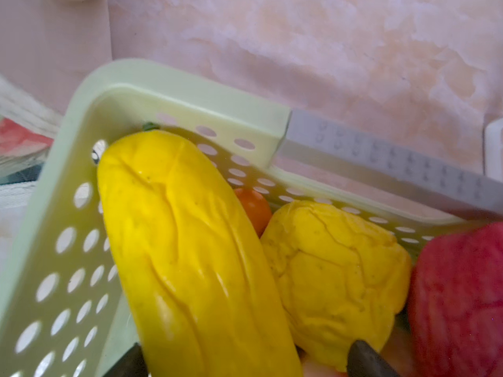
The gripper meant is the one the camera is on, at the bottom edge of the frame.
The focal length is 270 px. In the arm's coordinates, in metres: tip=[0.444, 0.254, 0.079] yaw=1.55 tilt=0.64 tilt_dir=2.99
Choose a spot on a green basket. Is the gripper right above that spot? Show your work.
Green basket: at (54, 333)
Going straight down, the gripper lands at: (244, 356)
Gap right in the picture ≈ -0.069 m
Gap up in the picture ≈ 0.007 m
Picture right, in the arm's axes = (cos(yaw), sin(yaw)) = (cos(1.55), sin(1.55)) = (0.021, 1.000)
Picture up, in the arm's axes = (-sin(yaw), cos(yaw)) = (-1.000, 0.021)
Move = gap right · picture right + gap up · picture up = -0.069 · (0.021, 1.000) + 0.007 · (-1.000, 0.021) = (-0.008, -0.069) m
Goal = tip + move = (0.444, 0.254) + (-0.008, -0.069) = (0.436, 0.185) m
Length of the move = √((-0.008)² + (-0.069)²) = 0.069 m
Lined up (within 0.02 m)? 0.069 ≥ 0.02, so no
